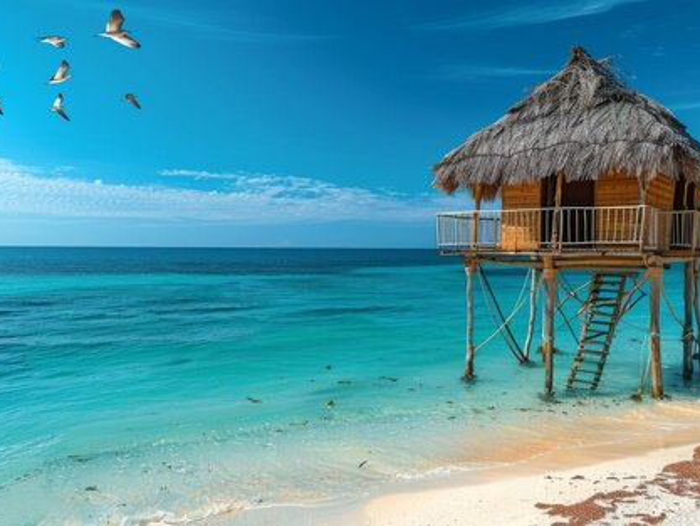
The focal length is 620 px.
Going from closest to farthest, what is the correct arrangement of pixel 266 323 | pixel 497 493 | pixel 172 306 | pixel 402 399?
pixel 497 493, pixel 402 399, pixel 266 323, pixel 172 306

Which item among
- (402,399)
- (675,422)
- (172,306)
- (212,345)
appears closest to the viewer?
(675,422)

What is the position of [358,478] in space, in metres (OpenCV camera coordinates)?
(0.12, 3.17, 9.16)

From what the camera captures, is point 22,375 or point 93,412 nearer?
point 93,412

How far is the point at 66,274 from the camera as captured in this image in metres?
69.8

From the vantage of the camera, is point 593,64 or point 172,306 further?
point 172,306

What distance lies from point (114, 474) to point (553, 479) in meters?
6.45

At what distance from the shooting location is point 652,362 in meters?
13.2

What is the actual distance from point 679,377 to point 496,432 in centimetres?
768

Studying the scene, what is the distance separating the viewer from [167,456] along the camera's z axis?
33.8 feet

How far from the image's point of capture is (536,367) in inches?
701

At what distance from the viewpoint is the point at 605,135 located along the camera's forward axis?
12.4 m

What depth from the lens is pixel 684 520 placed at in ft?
22.2

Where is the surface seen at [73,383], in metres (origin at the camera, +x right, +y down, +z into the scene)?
(-7.32, 3.20, 16.20)

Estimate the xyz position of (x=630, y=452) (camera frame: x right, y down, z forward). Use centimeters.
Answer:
(430, 292, 969)

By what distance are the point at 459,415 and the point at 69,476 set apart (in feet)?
23.5

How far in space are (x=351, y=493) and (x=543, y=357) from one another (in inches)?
468

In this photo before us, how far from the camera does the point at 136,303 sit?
38350mm

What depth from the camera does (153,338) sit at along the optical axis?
2376cm

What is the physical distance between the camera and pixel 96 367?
1833 cm

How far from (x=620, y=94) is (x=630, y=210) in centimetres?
281

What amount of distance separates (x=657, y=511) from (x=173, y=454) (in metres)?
7.22

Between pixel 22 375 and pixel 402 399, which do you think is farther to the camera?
pixel 22 375
